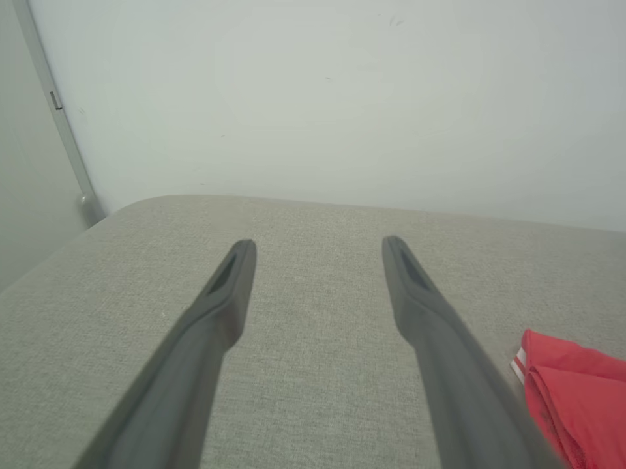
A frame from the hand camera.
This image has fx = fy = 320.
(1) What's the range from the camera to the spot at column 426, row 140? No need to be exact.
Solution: 59 cm.
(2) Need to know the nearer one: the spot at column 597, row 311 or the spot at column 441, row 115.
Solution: The spot at column 597, row 311.
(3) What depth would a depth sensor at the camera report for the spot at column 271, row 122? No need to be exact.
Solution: 63 cm.
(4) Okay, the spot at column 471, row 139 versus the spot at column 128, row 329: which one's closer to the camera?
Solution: The spot at column 128, row 329.
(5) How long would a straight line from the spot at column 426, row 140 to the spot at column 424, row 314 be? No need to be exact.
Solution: 58 cm.
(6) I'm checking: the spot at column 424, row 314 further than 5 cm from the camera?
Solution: Yes.
